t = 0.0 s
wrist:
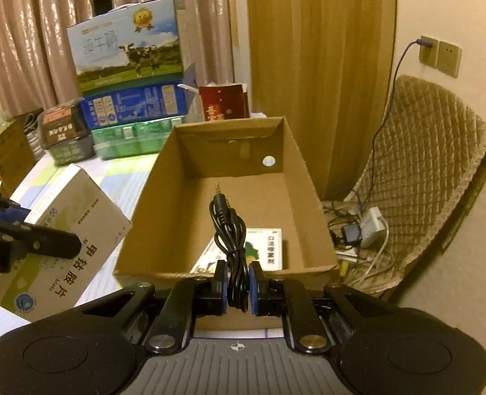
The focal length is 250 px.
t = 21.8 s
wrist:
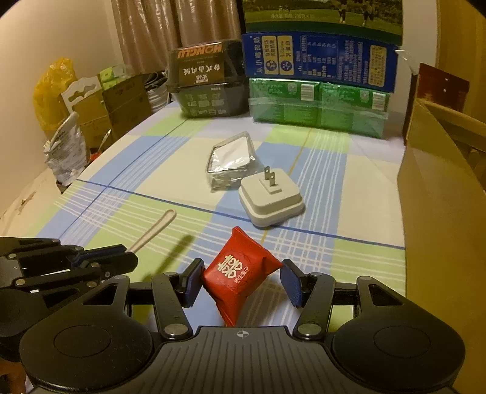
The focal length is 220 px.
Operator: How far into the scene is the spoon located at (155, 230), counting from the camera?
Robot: That's 245 millimeters.
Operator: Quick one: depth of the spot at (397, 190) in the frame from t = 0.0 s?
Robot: Close to 659 millimeters.
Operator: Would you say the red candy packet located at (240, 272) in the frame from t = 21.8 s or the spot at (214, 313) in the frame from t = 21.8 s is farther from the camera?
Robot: The spot at (214, 313) in the frame from t = 21.8 s is deeper.
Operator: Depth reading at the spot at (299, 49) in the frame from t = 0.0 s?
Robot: The depth is 635 millimeters.
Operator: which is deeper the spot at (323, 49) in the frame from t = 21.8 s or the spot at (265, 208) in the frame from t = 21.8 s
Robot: The spot at (323, 49) in the frame from t = 21.8 s is the farther one.
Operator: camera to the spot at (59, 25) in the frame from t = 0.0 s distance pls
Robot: It's about 894 millimeters away.
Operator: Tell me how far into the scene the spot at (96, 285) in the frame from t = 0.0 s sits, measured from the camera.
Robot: I'd estimate 328 millimeters.
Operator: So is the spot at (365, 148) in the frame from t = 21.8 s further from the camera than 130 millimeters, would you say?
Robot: Yes.
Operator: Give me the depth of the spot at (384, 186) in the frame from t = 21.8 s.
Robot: 250 millimeters, roughly.
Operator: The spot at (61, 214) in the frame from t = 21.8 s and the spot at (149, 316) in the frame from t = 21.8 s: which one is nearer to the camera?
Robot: The spot at (149, 316) in the frame from t = 21.8 s is in front.
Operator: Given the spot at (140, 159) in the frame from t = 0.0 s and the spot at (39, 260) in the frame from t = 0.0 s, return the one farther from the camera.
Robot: The spot at (140, 159) in the frame from t = 0.0 s is further away.
